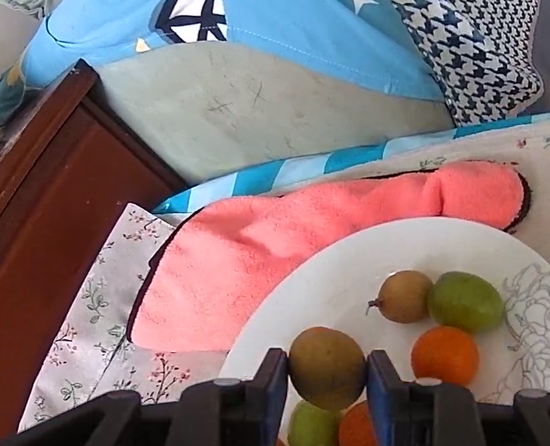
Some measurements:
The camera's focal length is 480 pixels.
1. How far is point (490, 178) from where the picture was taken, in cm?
24.0 centimetres.
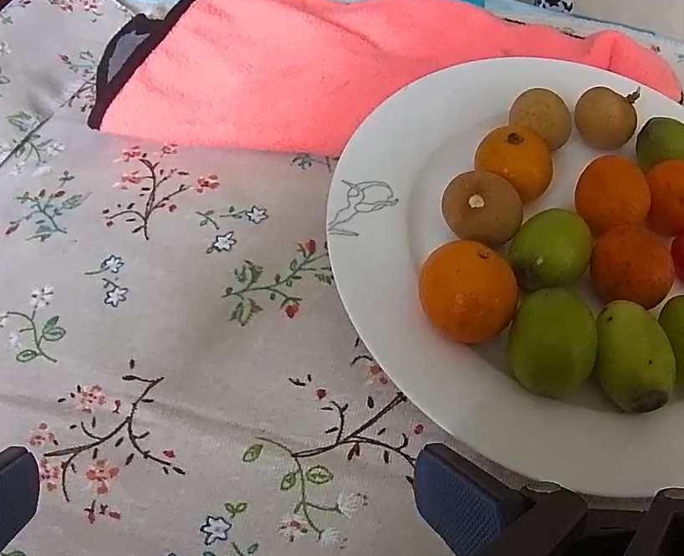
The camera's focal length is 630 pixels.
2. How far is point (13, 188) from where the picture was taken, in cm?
27.4 centimetres.
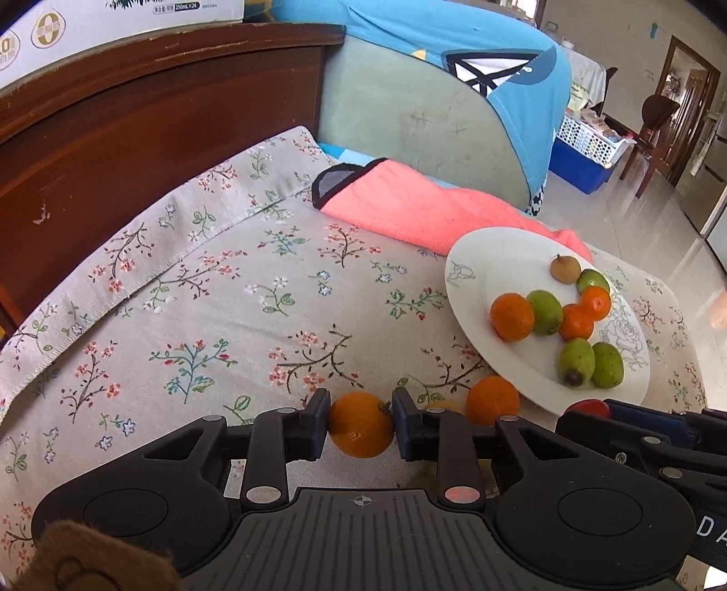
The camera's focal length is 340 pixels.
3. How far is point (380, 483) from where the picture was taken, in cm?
15.6 centimetres.
